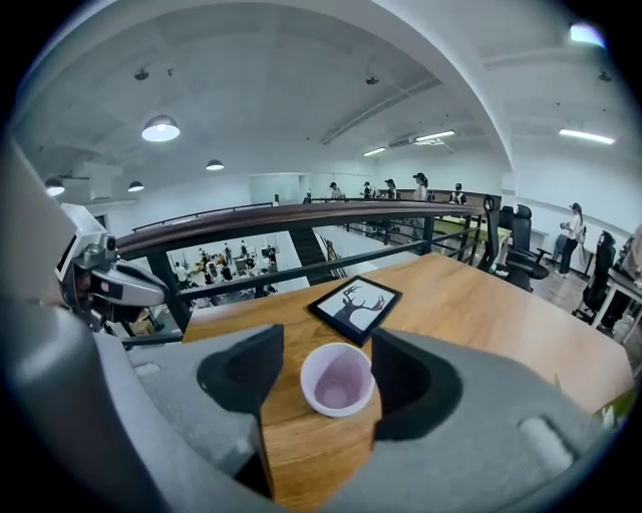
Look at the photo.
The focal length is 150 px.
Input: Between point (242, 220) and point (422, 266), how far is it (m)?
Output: That's roughly 0.673 metres.
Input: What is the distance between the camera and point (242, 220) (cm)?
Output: Roughly 40.7 centimetres from the viewpoint.
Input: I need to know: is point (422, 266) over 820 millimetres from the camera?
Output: No
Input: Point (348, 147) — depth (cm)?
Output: I'd say 553.2 centimetres.
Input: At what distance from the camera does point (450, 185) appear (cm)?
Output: 378.3 centimetres from the camera.
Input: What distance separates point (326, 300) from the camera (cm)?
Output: It's about 37.2 centimetres away.
